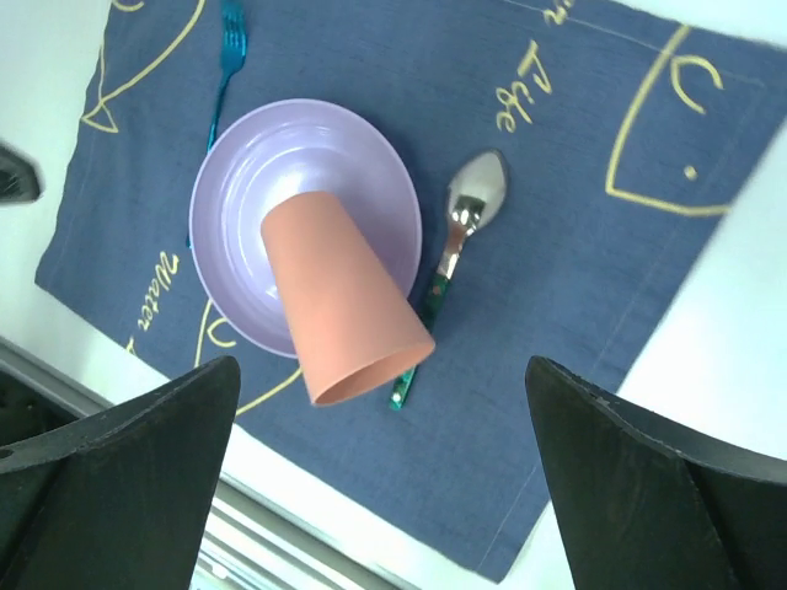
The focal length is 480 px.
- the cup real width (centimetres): 7.0
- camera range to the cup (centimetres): 29.2
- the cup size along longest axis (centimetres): 14.0
